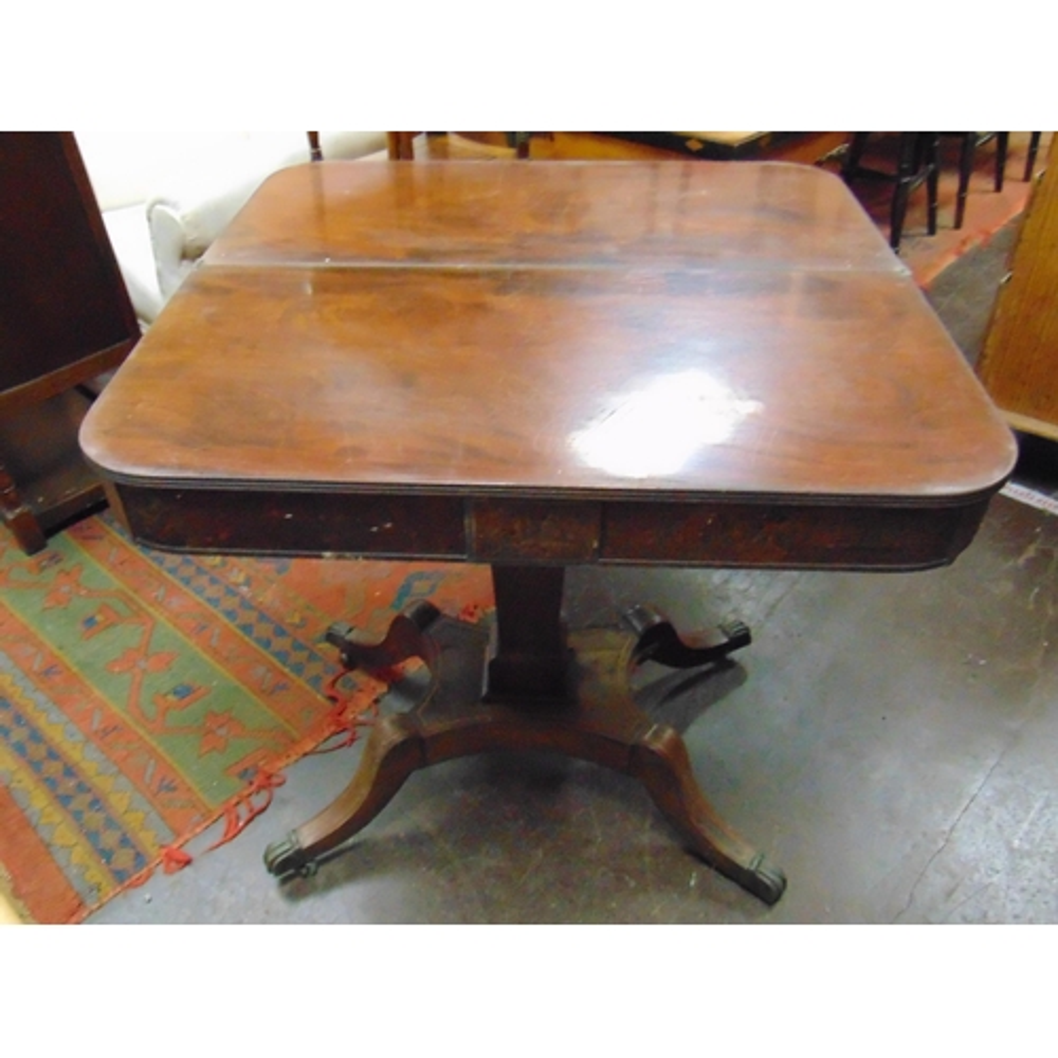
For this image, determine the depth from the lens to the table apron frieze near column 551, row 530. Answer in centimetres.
123.4 centimetres
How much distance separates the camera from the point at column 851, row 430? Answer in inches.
48.9 inches
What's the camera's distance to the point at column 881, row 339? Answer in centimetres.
135.7 centimetres
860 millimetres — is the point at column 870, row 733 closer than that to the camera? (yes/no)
no
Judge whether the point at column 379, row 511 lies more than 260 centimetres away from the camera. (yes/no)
no
